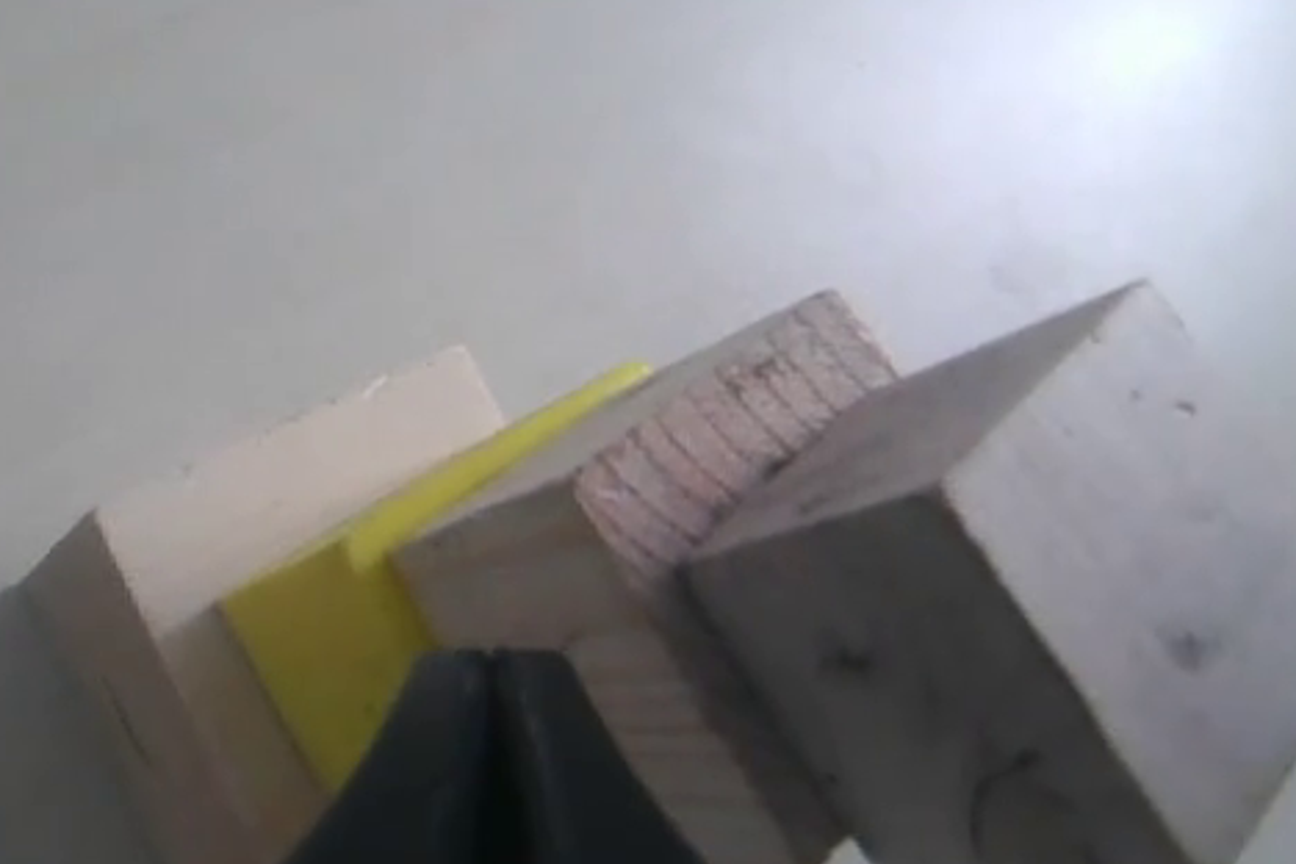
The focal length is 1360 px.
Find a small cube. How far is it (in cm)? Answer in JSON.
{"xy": [1042, 618], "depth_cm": 11.0}
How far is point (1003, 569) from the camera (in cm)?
10.9
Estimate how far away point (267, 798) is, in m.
0.225
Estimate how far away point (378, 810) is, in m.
0.088
